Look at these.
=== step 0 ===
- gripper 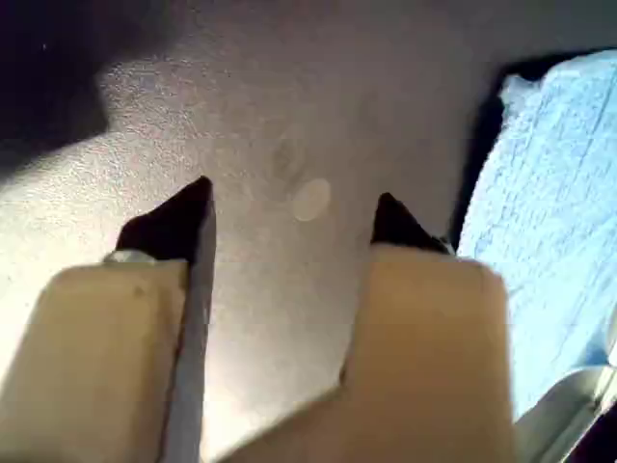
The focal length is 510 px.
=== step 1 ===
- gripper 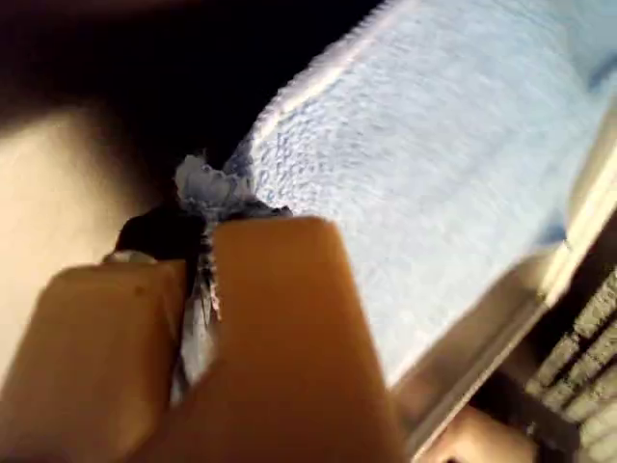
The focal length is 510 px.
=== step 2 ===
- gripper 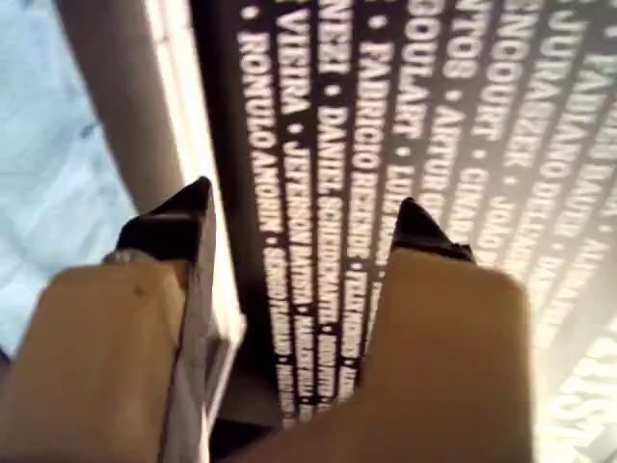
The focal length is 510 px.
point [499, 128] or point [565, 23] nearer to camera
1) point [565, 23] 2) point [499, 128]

1) point [565, 23]

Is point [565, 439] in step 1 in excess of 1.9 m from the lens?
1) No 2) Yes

1) No

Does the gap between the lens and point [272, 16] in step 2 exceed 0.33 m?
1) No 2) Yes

2) Yes

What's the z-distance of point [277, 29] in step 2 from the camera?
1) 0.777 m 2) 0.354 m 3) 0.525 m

3) 0.525 m

